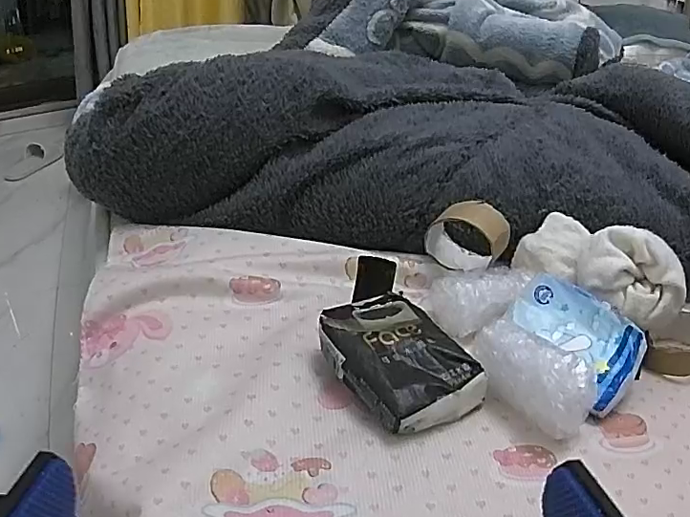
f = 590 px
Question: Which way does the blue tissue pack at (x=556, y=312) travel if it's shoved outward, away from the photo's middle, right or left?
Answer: right

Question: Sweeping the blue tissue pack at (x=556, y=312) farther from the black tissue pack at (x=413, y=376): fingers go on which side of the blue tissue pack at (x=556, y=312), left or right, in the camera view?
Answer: left

